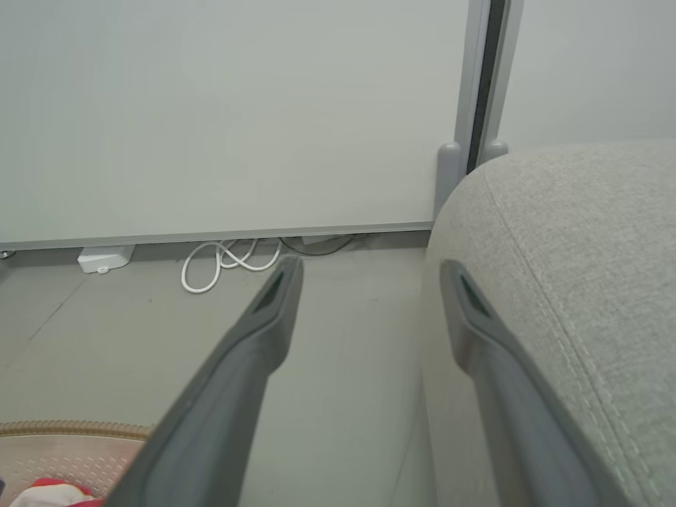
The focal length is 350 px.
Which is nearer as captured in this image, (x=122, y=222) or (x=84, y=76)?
(x=84, y=76)

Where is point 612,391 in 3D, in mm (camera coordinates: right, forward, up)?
(107, 122, -54)

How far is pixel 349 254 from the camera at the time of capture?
74.9 centimetres

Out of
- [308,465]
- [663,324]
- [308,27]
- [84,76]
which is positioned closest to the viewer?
[663,324]

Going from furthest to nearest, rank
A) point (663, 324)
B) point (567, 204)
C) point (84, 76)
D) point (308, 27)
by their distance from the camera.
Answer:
1. point (84, 76)
2. point (308, 27)
3. point (567, 204)
4. point (663, 324)

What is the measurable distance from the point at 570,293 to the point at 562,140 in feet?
1.742

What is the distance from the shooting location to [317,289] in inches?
26.61

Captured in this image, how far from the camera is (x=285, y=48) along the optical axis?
1.646 ft

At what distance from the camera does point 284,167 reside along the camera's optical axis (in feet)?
2.034

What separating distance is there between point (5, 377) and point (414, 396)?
0.650 m

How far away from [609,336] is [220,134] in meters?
0.596

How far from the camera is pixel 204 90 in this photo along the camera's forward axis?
545mm

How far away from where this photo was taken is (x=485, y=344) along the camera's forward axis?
7.1cm

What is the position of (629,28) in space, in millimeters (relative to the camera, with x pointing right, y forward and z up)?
(422, 443, 330)

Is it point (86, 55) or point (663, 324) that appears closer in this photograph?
point (663, 324)

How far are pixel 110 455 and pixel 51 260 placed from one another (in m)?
0.665

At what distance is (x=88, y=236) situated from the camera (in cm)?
73.5

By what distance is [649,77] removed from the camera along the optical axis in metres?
0.481

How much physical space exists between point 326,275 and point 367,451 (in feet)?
1.127

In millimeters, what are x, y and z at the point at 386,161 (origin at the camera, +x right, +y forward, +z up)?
(85, 603, 162)

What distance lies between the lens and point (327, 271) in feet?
2.336

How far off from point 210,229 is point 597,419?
0.697 meters

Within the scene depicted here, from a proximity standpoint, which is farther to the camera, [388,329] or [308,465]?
[388,329]
